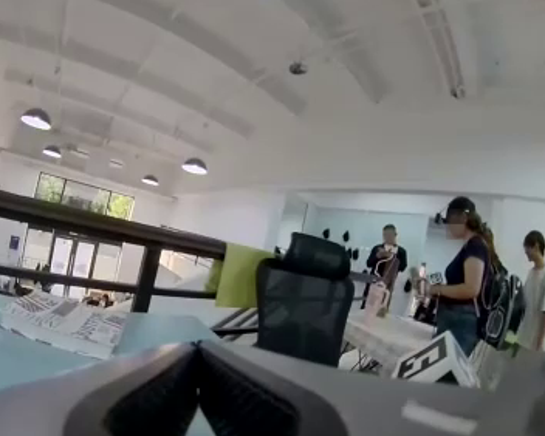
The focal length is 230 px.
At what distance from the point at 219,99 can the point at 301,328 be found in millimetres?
4237

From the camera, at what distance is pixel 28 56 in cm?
206.0

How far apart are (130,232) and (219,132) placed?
4.777 meters

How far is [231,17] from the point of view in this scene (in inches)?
94.55

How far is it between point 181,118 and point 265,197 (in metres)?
2.425

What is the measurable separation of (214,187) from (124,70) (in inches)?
121.17

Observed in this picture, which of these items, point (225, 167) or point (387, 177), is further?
point (225, 167)

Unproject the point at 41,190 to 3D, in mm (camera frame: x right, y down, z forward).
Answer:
(-5263, -751, 3611)

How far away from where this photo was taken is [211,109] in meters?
4.258

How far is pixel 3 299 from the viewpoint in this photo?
0.275m

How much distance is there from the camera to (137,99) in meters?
3.782

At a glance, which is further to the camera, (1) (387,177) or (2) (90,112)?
(2) (90,112)

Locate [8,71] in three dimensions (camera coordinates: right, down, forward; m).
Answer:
(-4.610, -3.053, 2.094)

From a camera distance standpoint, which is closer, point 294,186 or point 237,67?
point 237,67

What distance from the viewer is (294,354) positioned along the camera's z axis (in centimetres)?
91.6

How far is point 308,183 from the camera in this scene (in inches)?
160.03

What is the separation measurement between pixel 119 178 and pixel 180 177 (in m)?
1.630

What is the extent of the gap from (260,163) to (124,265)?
4.474 meters

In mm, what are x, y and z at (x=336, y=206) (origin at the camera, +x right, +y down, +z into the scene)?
(1415, -255, 5359)

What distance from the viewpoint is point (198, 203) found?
547.6 centimetres

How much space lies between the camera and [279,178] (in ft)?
14.404
